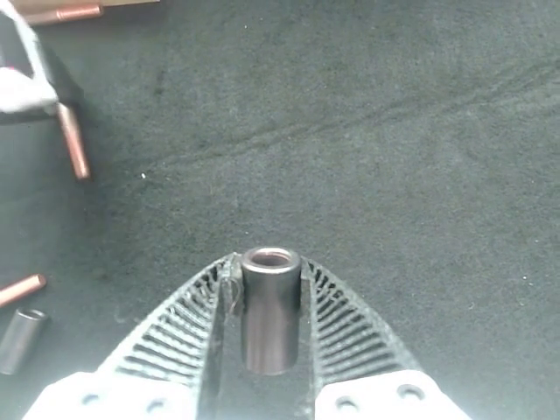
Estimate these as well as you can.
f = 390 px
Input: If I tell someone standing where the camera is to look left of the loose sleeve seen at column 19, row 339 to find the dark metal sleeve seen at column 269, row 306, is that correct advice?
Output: no
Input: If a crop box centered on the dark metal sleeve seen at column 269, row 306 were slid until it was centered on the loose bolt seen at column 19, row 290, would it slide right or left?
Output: left
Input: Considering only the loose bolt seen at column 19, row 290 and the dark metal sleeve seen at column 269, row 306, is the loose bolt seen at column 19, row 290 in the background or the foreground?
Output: the background
